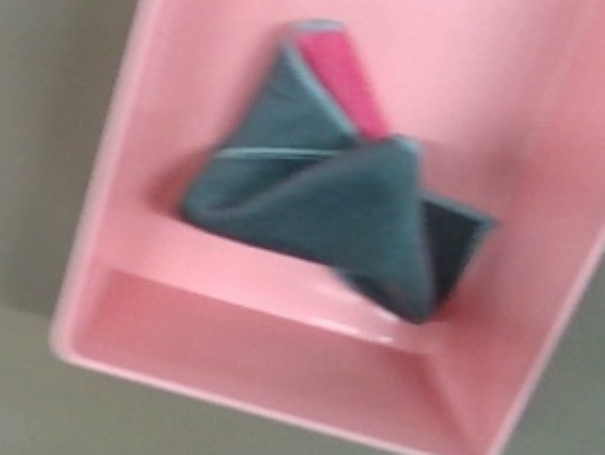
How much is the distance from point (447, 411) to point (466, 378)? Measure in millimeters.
23 millimeters
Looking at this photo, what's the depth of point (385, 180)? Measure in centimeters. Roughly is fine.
48 centimeters
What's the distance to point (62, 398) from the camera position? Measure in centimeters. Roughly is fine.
56 centimeters
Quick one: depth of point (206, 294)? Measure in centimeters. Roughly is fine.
54 centimeters
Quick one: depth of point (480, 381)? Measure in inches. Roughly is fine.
20 inches
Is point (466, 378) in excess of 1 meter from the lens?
no
